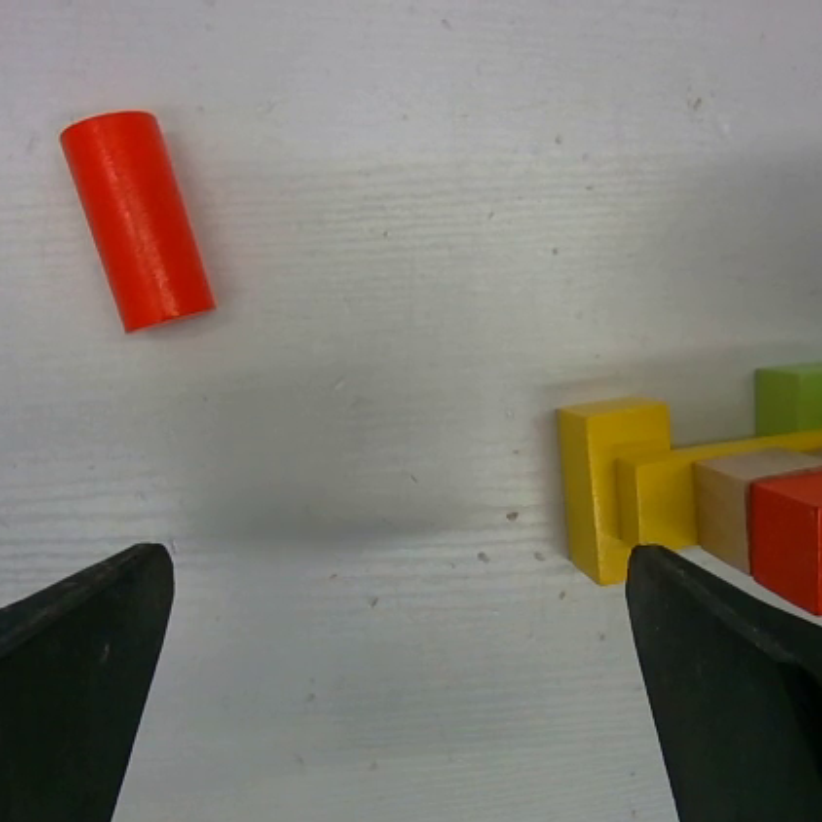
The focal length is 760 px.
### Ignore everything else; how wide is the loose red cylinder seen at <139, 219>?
2.4 centimeters wide.

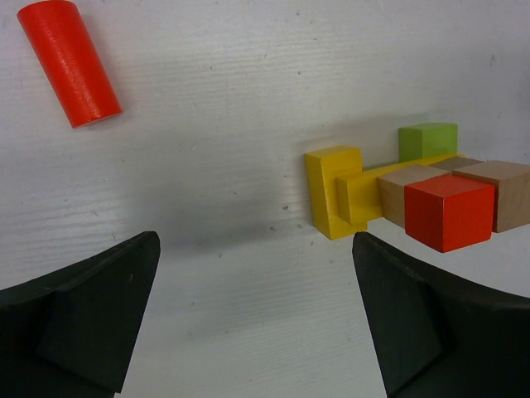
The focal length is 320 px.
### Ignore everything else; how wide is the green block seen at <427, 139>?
2.0 centimeters wide.

